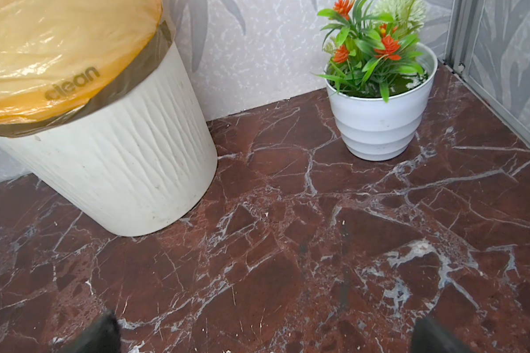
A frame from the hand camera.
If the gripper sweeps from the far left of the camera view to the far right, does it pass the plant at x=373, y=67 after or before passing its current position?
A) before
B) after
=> B)
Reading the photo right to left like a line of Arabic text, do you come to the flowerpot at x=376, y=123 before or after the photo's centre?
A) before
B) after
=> A)
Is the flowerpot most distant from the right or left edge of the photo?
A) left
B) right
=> A)
